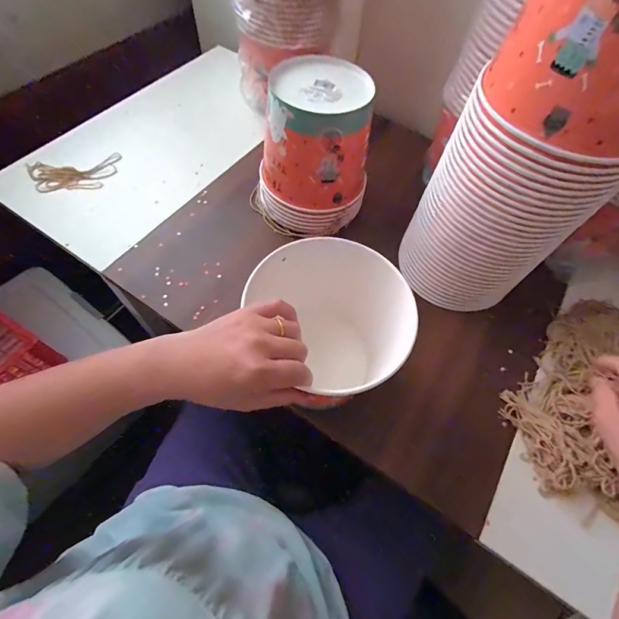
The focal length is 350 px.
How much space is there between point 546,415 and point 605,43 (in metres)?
0.35

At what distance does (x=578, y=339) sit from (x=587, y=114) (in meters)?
0.30

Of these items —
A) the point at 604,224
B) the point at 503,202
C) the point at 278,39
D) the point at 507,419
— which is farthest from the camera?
the point at 278,39

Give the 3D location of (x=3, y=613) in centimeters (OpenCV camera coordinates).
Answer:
(-18.8, 18.7, 21.3)

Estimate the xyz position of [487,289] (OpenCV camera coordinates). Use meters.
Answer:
(0.236, -0.026, 0.459)

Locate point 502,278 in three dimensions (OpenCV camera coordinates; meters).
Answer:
(0.248, -0.040, 0.444)

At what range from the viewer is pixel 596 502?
14.73 inches

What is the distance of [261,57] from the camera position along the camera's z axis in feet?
1.83

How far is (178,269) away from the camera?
1.600 ft

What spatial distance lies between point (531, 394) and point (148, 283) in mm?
518

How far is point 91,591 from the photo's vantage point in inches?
9.32

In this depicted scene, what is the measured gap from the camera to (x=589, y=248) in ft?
1.61

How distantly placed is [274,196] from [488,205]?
0.29m

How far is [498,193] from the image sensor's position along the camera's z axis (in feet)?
1.21

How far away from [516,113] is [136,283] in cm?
46.6

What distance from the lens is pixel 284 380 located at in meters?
0.27

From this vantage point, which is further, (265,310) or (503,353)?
(503,353)

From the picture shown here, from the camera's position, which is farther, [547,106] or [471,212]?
[471,212]

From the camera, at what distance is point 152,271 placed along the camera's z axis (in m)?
0.48

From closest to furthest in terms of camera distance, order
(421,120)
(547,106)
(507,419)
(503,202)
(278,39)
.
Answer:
(547,106)
(503,202)
(507,419)
(278,39)
(421,120)

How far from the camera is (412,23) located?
2.274ft

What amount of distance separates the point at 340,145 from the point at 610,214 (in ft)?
1.19

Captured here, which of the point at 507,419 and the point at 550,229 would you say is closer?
the point at 550,229
